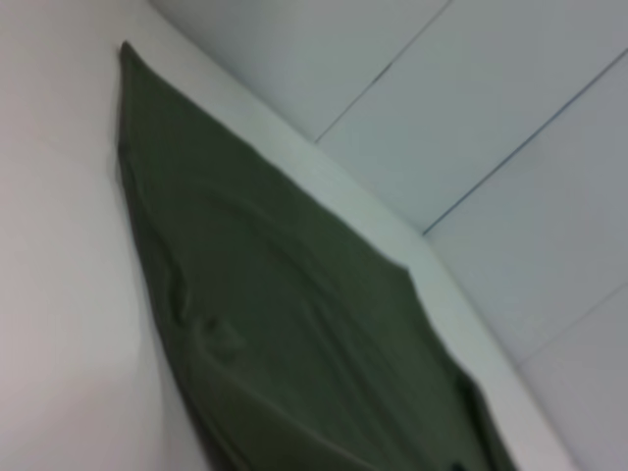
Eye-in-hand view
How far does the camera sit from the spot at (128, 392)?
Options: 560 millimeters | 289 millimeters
289 millimeters

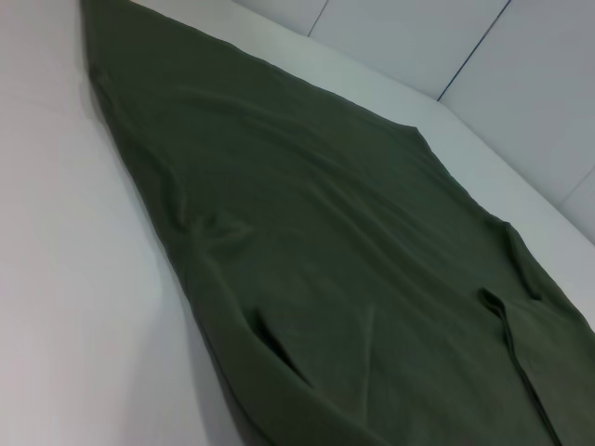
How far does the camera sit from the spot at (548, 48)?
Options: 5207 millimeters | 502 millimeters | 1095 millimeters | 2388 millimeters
1095 millimeters

